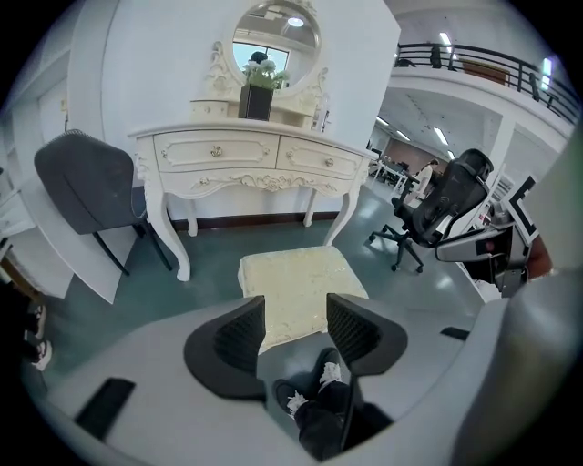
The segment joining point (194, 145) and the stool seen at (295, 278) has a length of 515 millimetres.
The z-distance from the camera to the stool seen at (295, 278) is 408 millimetres.
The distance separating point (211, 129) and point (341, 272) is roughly 616 millimetres.
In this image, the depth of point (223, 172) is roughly 414 millimetres.
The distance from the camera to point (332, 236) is 918 millimetres.
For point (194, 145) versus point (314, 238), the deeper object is point (314, 238).
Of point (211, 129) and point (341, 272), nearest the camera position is point (211, 129).
